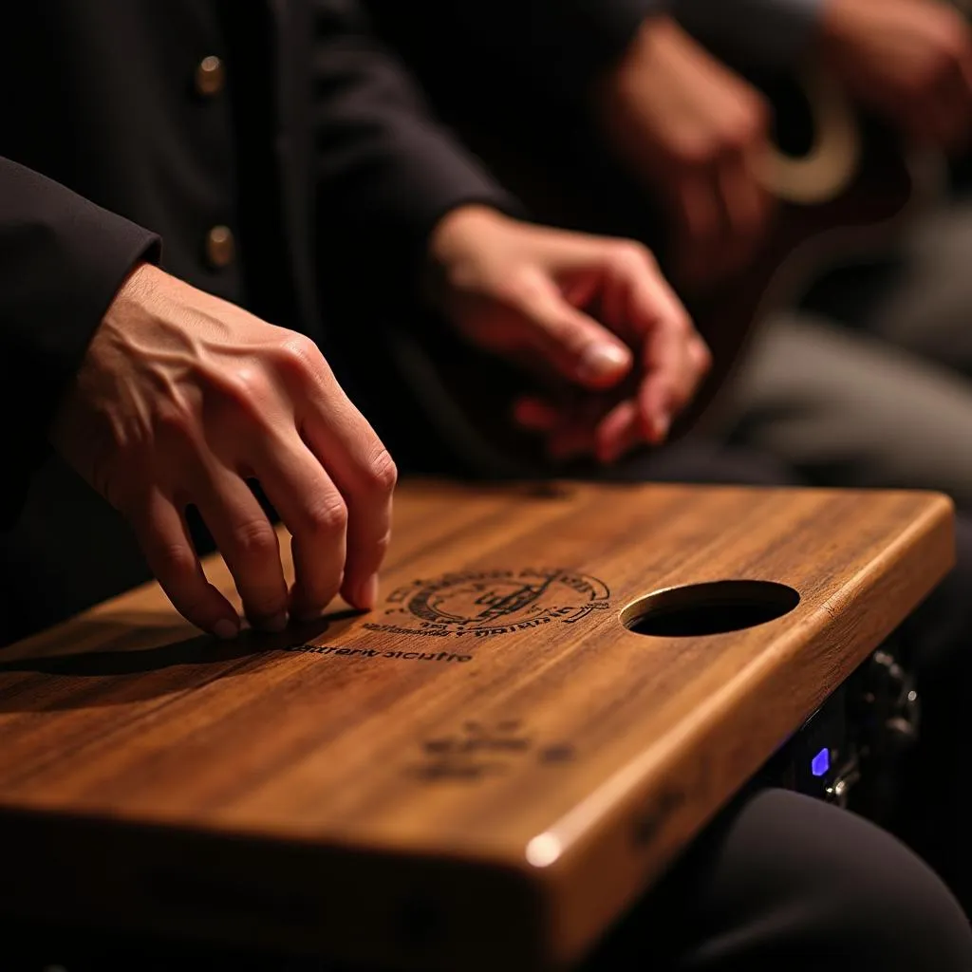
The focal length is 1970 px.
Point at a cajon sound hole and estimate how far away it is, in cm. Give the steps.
Pixel: (709, 607)
Opposite edges: (621, 619), (798, 596)
Span in pixels = sqrt((798 - 621)^2 + (619 - 596)^2) = 178 px
True span ≈ 7.5 cm
Depth = focal length * true span / span in pixels = 1970 * 7.5 / 178 = 83.0 cm
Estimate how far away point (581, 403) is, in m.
1.103
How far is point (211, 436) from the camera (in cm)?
76.7
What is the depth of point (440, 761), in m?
0.667
